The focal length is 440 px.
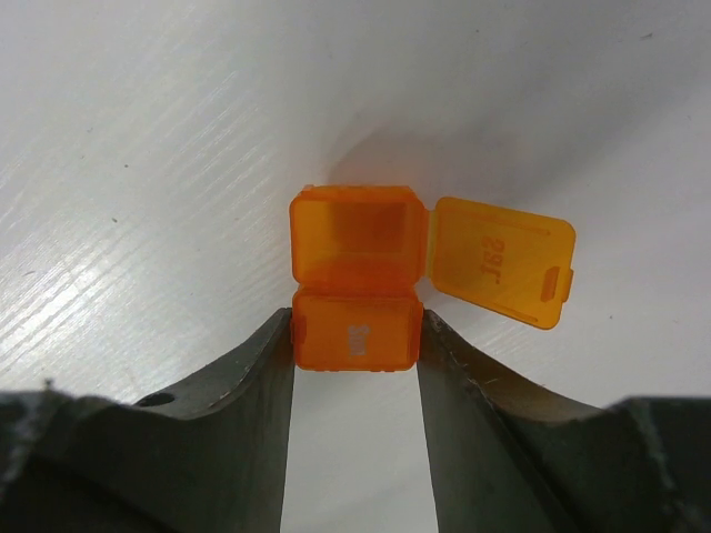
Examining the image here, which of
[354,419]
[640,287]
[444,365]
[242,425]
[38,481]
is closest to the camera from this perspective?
[38,481]

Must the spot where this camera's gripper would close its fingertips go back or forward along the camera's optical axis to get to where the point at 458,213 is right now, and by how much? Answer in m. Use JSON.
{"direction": "back", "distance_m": 0.027}

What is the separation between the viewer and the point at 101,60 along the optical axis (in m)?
0.133

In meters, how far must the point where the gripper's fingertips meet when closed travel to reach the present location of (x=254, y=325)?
0.047

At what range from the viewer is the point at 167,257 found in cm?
16.2

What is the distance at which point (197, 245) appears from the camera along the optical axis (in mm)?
159

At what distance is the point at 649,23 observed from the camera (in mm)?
121

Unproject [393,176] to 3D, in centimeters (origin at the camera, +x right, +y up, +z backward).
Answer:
(1.1, 3.1, -14.4)

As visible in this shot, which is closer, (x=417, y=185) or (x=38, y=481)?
(x=38, y=481)

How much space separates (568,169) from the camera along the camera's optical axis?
14.0 cm

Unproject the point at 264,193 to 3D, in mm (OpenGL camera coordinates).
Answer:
(-33, 26, -149)

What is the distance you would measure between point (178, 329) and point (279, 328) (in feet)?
0.247

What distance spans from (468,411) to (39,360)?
194mm

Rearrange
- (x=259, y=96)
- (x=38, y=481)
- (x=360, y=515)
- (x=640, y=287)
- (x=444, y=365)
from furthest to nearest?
(x=360, y=515) → (x=640, y=287) → (x=259, y=96) → (x=444, y=365) → (x=38, y=481)

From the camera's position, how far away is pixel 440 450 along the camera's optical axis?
4.13 inches

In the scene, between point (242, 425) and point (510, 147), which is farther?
point (510, 147)

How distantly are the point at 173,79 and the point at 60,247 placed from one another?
0.080m

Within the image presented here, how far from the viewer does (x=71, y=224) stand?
0.158 metres

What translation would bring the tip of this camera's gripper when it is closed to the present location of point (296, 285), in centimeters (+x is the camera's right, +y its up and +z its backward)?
(-2.3, 1.1, -1.4)

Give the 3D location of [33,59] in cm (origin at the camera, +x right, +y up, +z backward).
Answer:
(-10.2, 6.6, -13.4)

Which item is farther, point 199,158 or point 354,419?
point 354,419

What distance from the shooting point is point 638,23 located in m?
0.121

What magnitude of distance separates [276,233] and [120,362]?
95mm

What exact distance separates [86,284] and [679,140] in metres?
0.215

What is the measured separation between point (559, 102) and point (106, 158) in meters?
0.149

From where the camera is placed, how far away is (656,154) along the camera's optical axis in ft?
0.447

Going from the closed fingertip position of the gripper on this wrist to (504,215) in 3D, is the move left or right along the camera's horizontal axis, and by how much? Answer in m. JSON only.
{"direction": "right", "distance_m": 0.039}
